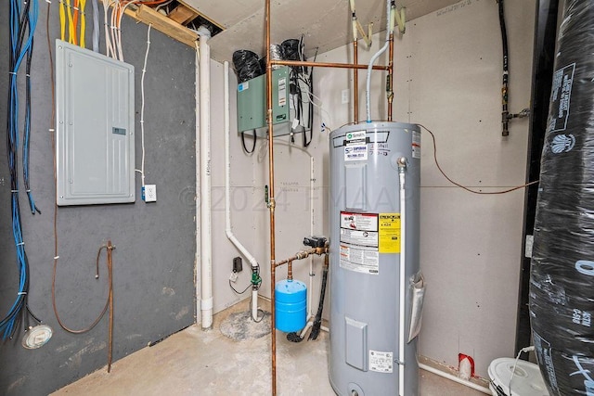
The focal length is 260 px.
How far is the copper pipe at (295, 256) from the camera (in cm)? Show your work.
Endpoints: (274, 263), (322, 249)
True span ≈ 33.2 cm
Span in pixels = √((322 − 274)² + (263 − 249)²) = 50 px
Depth = focal length × true span / span in pixels = 260 × 33.2 / 50 = 172.6 cm
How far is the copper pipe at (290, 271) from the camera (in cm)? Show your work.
Endpoints: (290, 261), (290, 280)
True span ≈ 11.9 cm
Span in pixels = 280 − 261 = 19 px
Depth = focal length × true span / span in pixels = 260 × 11.9 / 19 = 162.8 cm
